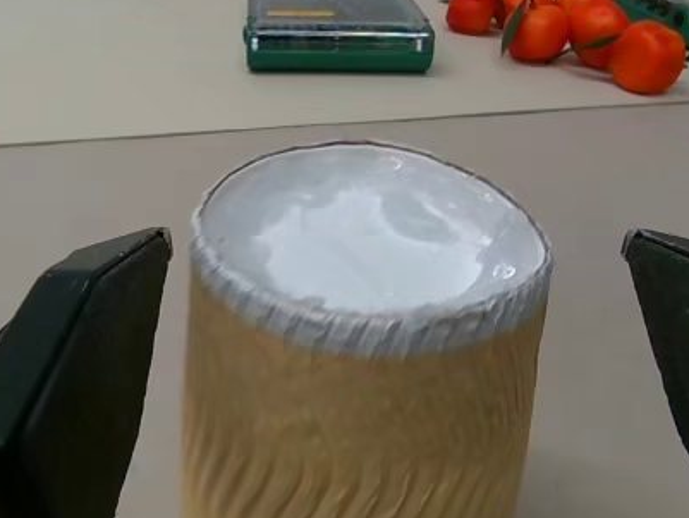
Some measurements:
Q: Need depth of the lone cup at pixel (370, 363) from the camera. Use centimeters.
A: about 9.4 cm
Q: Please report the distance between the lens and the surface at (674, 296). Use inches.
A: about 3.6 in
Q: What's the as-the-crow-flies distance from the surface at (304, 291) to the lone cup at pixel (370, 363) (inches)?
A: about 0.6 in
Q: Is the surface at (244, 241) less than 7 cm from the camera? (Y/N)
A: N
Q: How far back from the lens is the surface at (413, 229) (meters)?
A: about 0.114 m
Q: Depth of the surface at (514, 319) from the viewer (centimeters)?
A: about 9.9 cm
